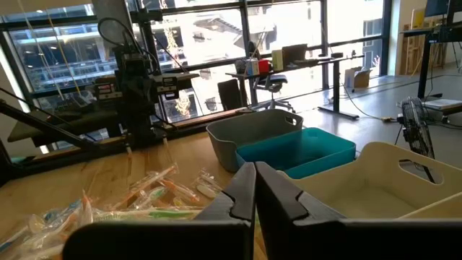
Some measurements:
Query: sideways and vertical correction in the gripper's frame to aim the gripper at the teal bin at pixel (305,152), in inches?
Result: 5.3 in right, then 6.3 in down
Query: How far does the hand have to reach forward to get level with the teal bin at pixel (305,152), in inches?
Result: about 13.8 in
